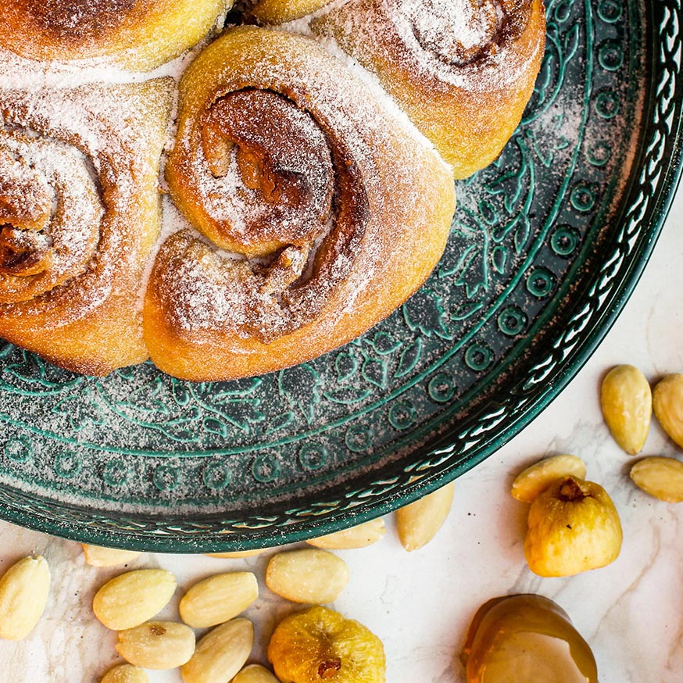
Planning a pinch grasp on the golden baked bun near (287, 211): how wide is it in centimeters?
About 8.3 cm.
